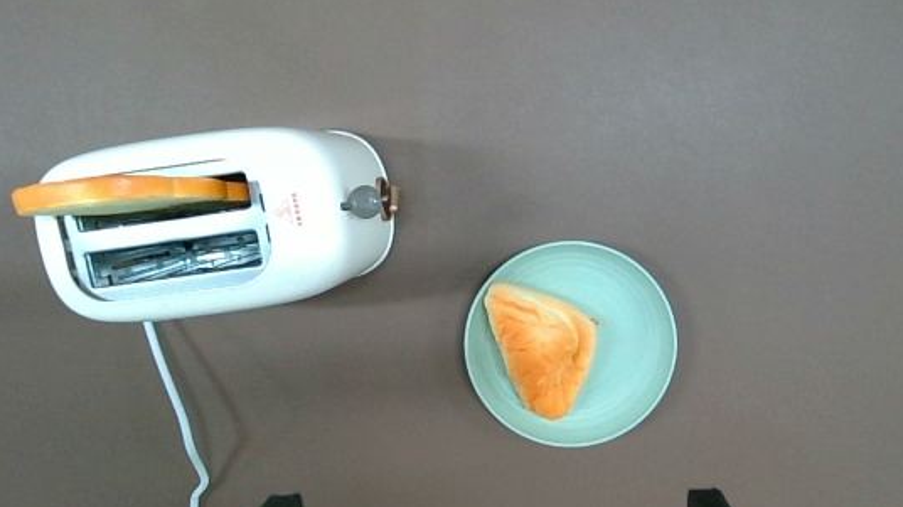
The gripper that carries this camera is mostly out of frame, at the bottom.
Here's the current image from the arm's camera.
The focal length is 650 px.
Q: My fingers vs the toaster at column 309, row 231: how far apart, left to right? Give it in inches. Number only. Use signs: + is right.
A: -6
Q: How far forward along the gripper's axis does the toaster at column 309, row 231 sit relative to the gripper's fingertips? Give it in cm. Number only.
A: 31
